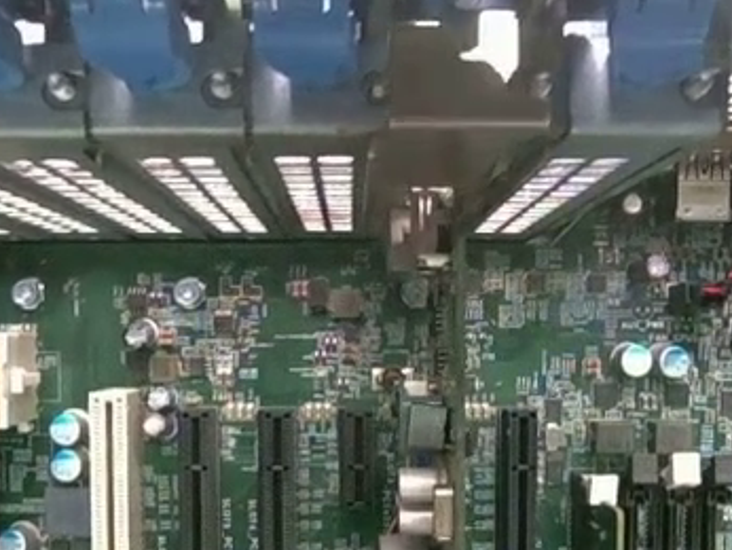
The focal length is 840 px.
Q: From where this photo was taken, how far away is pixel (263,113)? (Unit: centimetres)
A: 11.0 centimetres.
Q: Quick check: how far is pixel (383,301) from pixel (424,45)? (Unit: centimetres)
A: 11.2 centimetres.
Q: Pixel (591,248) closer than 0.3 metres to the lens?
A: Yes.
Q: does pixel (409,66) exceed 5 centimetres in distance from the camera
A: Yes.
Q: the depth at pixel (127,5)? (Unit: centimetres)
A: 9.5 centimetres.
